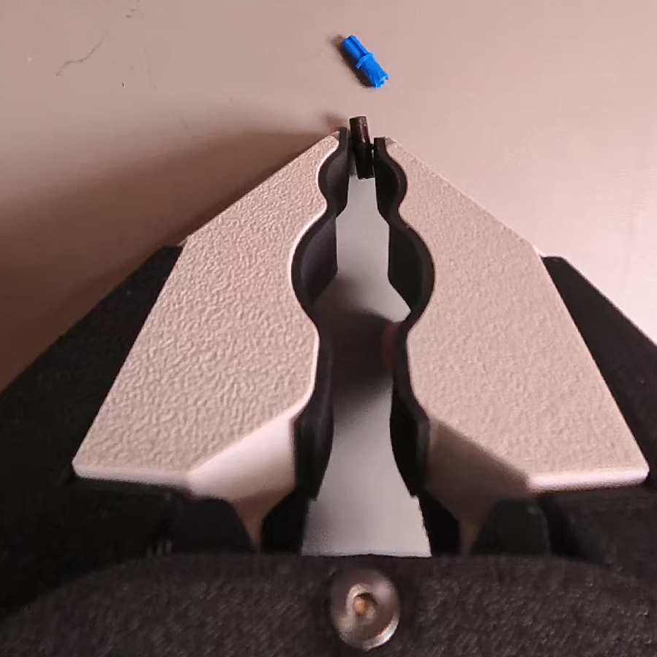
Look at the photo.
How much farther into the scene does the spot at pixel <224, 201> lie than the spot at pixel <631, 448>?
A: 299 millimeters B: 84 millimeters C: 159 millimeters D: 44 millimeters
B: 84 millimeters
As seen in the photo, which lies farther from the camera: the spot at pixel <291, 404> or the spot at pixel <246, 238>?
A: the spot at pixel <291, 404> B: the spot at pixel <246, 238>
B: the spot at pixel <246, 238>
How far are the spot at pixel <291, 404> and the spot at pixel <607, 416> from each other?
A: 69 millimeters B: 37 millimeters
B: 37 millimeters
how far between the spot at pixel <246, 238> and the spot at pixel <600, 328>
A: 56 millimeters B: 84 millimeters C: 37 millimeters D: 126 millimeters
A: 56 millimeters
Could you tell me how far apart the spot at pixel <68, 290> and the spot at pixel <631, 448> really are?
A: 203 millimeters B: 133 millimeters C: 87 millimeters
B: 133 millimeters
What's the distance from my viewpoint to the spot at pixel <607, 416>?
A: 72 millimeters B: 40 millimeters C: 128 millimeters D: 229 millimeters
A: 72 millimeters
